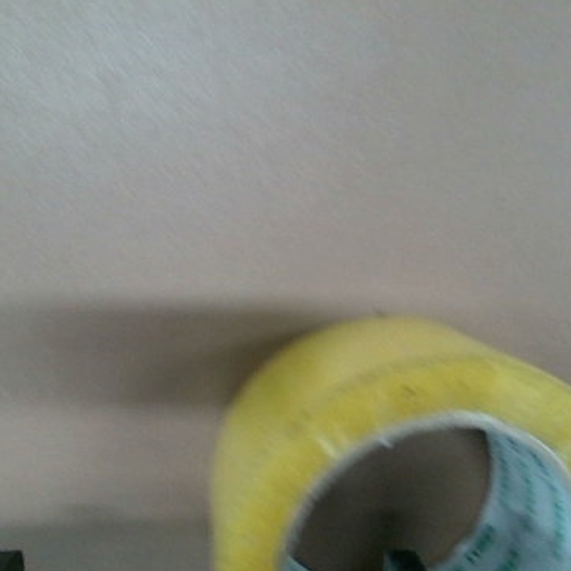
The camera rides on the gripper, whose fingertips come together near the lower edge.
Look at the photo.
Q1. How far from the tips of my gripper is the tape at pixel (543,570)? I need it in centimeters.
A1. about 9.2 cm

